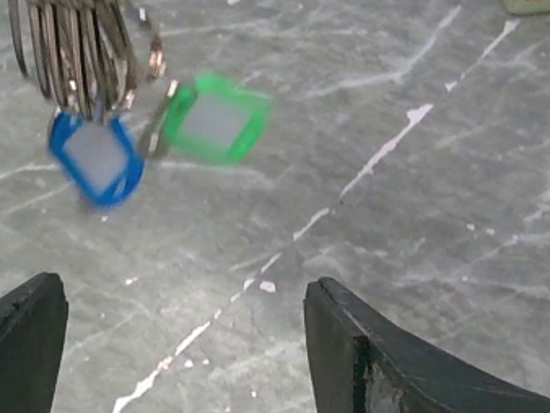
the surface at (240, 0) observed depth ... 19.7 inches
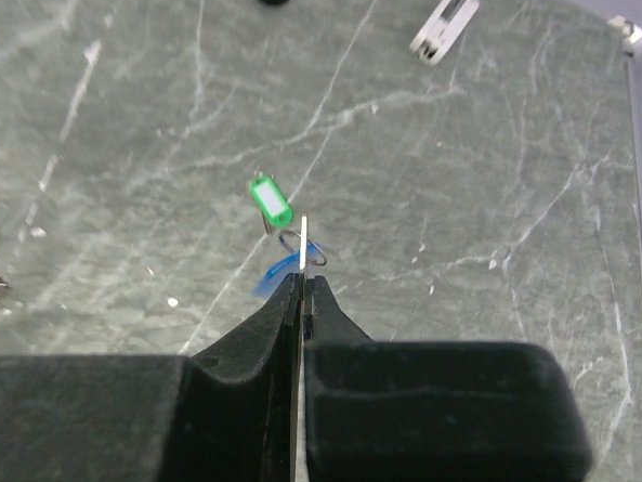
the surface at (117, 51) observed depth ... 14.6 inches
